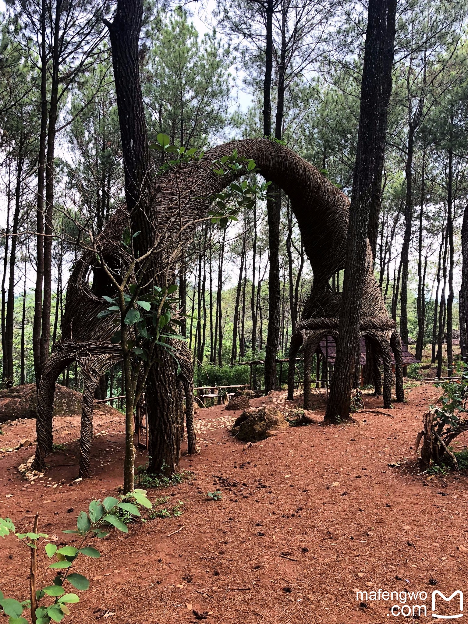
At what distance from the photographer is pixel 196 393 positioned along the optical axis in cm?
1365

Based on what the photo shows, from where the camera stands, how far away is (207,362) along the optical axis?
2355 cm

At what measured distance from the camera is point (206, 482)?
12.6ft

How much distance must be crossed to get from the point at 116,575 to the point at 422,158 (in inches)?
750

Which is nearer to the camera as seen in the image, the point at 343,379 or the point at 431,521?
the point at 431,521

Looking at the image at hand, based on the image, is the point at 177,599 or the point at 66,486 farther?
the point at 66,486

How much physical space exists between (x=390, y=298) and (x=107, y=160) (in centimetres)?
3434

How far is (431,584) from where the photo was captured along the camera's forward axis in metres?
1.93

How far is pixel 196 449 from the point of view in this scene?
522 cm

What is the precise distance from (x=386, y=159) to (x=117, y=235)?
15.5 metres

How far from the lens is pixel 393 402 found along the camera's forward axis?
24.7 ft

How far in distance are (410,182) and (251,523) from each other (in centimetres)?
1373

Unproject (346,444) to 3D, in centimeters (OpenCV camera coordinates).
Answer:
(148, 174, 468)

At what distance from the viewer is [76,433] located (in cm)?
638

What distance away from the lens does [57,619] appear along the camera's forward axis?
3.39 feet

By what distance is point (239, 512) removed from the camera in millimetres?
3090

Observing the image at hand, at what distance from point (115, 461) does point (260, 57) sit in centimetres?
1178

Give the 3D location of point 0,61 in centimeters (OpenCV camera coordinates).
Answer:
(-582, -624, 888)

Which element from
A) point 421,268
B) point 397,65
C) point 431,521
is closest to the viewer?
point 431,521

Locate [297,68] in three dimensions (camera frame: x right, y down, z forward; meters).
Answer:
(1.78, -6.80, 9.98)

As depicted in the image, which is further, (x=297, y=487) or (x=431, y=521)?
(x=297, y=487)

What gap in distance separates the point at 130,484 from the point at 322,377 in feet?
41.2

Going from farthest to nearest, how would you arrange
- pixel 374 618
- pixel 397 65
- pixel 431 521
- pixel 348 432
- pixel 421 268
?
1. pixel 421 268
2. pixel 397 65
3. pixel 348 432
4. pixel 431 521
5. pixel 374 618
